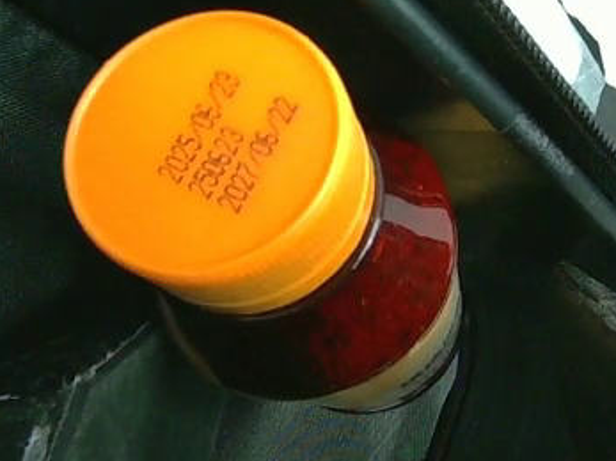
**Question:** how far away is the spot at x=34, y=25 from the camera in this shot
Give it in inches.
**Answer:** It's 5.1 inches away.

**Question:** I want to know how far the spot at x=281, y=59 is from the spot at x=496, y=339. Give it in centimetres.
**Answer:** About 14.2 centimetres, straight-line.

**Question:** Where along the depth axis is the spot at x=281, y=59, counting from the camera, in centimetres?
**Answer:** It's about 7.5 centimetres away.

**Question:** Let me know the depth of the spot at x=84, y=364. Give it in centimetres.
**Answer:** I'd estimate 9.1 centimetres.

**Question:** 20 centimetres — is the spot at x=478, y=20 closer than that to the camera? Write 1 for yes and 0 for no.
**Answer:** 1

